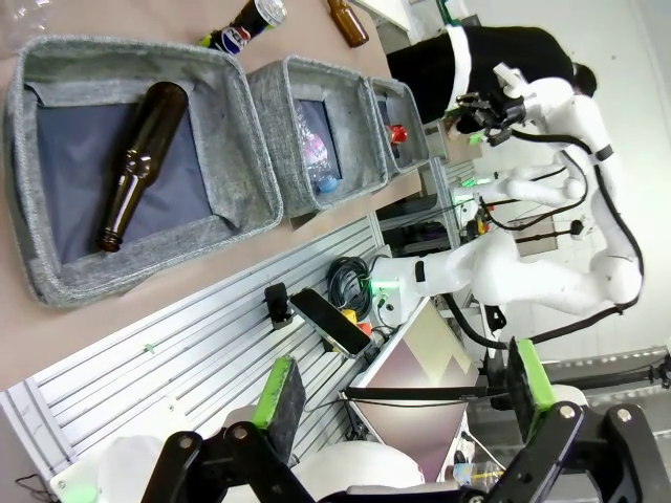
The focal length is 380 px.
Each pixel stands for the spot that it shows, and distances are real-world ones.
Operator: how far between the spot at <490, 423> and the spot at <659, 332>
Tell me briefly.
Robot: Around 179.7 centimeters, point to point.
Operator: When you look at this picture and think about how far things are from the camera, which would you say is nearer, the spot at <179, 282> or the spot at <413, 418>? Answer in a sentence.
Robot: That would be the spot at <179, 282>.
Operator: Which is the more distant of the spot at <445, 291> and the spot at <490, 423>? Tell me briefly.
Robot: The spot at <490, 423>.
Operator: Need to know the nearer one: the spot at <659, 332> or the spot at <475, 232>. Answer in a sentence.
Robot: The nearer one is the spot at <475, 232>.
